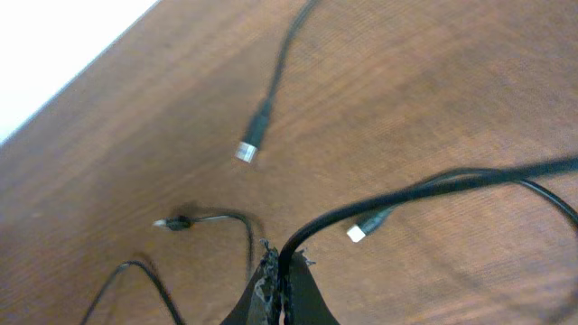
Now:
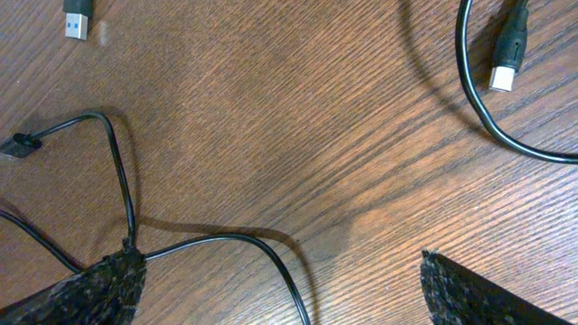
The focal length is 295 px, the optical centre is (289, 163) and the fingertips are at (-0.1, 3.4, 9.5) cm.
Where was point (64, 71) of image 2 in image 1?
[226, 178]
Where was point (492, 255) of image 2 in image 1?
out of view
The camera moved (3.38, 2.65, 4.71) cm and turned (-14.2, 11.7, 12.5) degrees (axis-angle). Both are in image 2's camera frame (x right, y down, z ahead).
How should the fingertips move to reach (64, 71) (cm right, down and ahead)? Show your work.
In image 1: (226, 178)
Lens distortion: small
With the camera's turn undone = (226, 178) rotated by (14.2, -11.7, -12.5) degrees = (155, 125)
Shift in x = 155 - 64 = 91 px
Pixels from centre = 155 - 289 = -134 px
Depth = (focal length * move right - pixels from centre * move ahead) / shift = (295 * 3.38 - (-134) * 4.71) / 91 = (997.1 - (-631.14)) / 91 = 1628.24 / 91 = 17.9 cm
Right of the camera ≈ -13.9 cm
Down from the camera ≈ -5.6 cm
Offset = (right, down, depth) - fingertips = (-13.9, -5.6, 17.9) - (-0.1, 3.4, 9.5) = (-13.8, -9.0, 8.4) cm
Between the fingers? no
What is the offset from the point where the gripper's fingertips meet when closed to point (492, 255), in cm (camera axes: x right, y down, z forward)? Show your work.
In image 1: out of view, so can't triangulate
Depth by eye ≈ 11.8 cm
Right of the camera ≈ 8.3 cm
Down from the camera ≈ 3.7 cm
Offset = (right, down, depth) - fingertips = (8.3, 3.7, 11.8) - (-0.1, 3.4, 9.5) = (8.4, 0.3, 2.3) cm
Between the fingers? no
